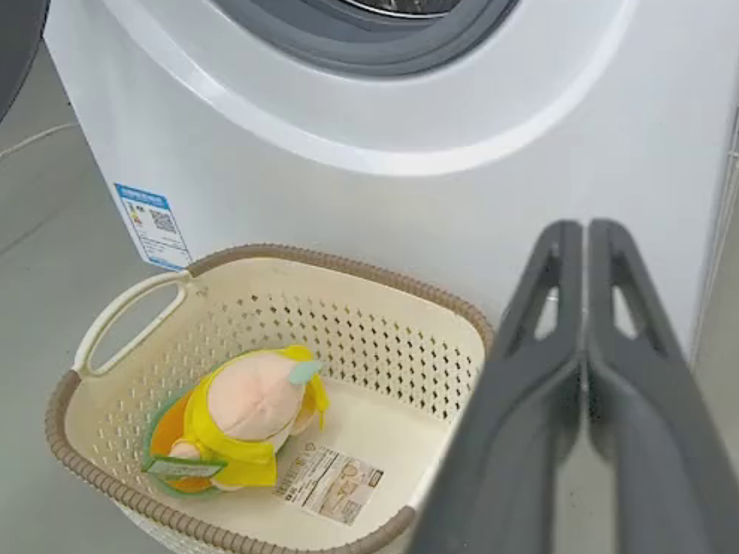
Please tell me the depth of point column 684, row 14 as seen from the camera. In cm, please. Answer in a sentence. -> It's about 38.7 centimeters away.
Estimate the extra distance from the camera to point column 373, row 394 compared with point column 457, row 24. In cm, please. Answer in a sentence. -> Depth difference is 22.6 centimeters.
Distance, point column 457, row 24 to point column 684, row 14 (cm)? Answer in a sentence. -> They're about 16.6 centimeters apart.
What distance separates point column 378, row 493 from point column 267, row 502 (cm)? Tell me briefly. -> Somewhere around 9.0 centimeters.
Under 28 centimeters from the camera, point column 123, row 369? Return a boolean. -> False
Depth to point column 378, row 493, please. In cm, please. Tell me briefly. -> 66.3 centimeters, roughly.
